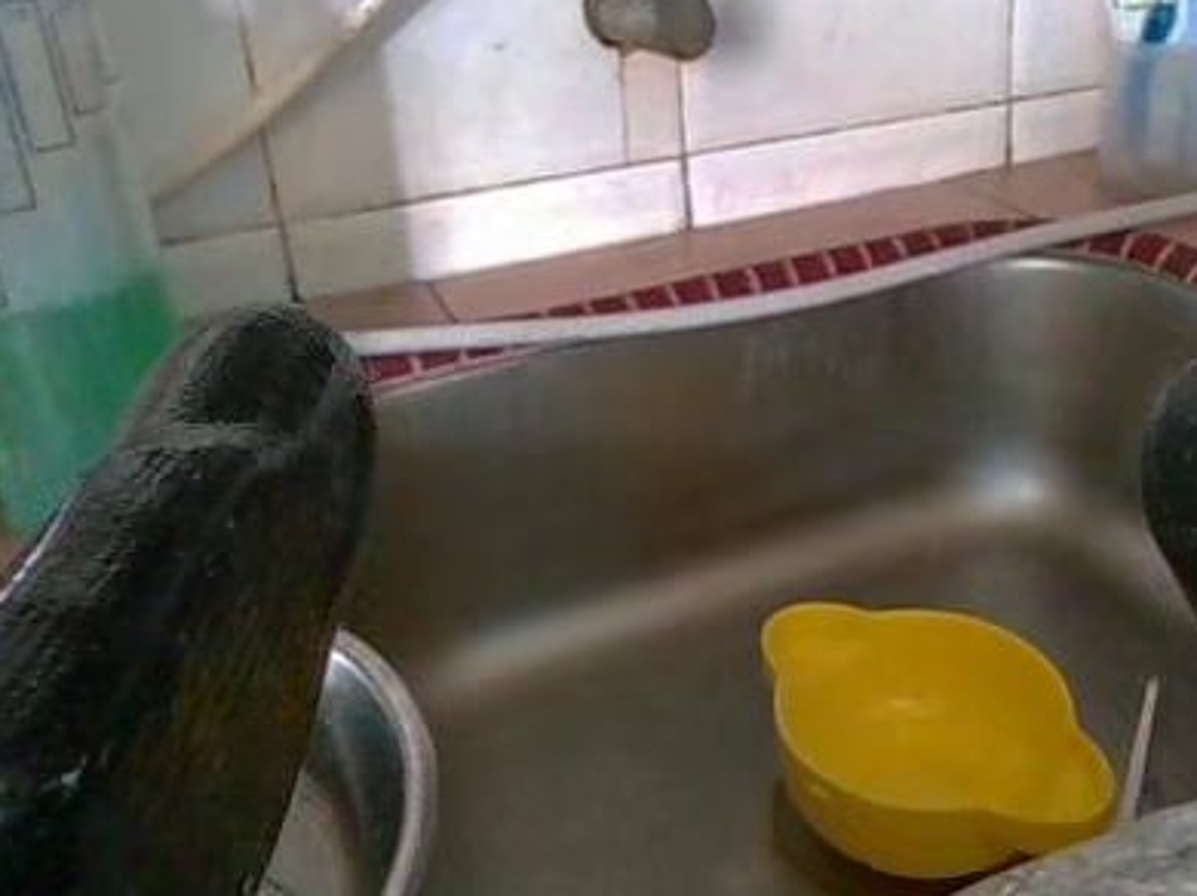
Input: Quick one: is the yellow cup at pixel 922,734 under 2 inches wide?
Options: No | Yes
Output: No
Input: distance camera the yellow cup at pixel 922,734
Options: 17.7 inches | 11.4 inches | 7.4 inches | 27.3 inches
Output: 17.7 inches
